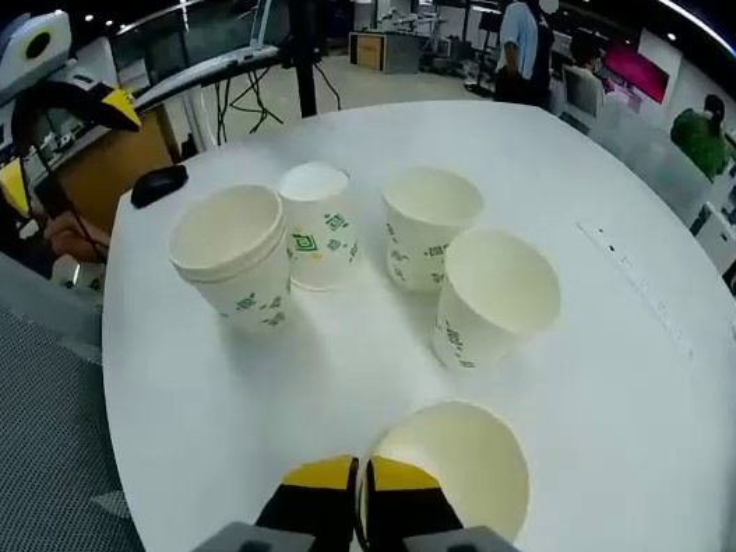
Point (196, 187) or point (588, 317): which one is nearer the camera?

Point (588, 317).

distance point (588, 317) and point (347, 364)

0.247 m.

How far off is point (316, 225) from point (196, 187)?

0.276 m.

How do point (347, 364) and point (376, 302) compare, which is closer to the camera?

Point (347, 364).

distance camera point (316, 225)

0.195 m.

